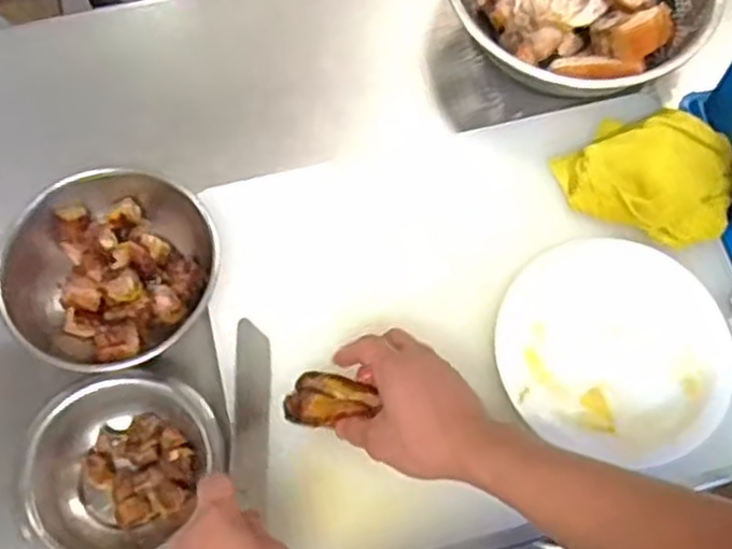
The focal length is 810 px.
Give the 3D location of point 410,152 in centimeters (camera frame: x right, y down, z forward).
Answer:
(4.2, -11.5, 76.3)

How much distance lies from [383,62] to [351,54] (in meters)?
0.039

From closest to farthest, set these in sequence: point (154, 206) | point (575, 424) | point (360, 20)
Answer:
point (575, 424)
point (154, 206)
point (360, 20)

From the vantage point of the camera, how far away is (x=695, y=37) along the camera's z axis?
2.369 ft

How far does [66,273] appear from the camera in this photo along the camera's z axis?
0.695 metres

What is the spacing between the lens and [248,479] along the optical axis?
59.5 centimetres

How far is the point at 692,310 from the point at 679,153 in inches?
5.29

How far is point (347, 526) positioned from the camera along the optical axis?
0.639 metres

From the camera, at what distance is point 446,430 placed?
21.27 inches

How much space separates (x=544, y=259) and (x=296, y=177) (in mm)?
232

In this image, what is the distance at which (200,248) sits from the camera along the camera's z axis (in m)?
0.695

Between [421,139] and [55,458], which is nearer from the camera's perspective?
[55,458]

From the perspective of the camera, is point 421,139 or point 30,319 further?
point 421,139

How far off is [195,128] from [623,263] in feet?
1.414

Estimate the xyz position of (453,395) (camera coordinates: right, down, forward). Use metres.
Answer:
(0.061, 0.084, 0.562)

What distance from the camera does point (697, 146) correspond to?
2.251 feet

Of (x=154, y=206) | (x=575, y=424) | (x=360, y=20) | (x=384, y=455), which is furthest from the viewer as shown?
(x=360, y=20)

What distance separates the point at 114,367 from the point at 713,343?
478 mm

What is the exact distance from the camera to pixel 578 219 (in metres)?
0.702

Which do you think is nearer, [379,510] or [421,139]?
[379,510]

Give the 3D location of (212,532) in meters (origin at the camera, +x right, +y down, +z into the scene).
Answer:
(-0.097, 0.163, 0.519)

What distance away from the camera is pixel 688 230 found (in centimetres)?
68.3

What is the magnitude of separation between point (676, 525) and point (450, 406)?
0.171m
